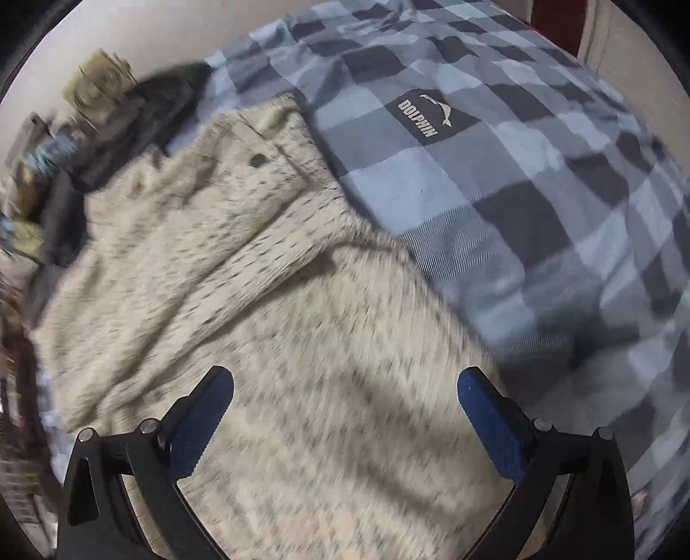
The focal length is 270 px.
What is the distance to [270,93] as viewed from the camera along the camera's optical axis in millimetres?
225

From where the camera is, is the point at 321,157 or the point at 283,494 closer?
the point at 283,494

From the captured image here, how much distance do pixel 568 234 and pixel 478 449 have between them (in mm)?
162

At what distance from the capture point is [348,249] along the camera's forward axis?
0.464 ft

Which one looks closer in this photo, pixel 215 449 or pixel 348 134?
pixel 215 449

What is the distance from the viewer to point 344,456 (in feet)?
0.409

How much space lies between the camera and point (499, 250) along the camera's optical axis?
152mm

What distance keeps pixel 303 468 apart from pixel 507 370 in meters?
0.132

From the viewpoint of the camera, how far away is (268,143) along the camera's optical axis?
18.1cm

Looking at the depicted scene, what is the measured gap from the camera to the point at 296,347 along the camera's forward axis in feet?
0.480

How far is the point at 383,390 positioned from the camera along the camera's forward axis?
0.439ft

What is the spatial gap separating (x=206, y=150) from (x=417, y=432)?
10.18 inches

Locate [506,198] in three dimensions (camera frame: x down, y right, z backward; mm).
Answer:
(-69, 117, -159)

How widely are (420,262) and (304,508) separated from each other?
6.57 inches

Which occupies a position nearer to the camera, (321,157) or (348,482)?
(348,482)

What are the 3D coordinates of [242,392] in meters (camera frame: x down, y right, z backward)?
(0.061, -0.064, -0.148)

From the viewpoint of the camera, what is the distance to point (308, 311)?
5.87 inches

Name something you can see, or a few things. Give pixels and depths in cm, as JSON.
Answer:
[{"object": "matt dark button", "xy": [258, 161], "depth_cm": 17.9}]
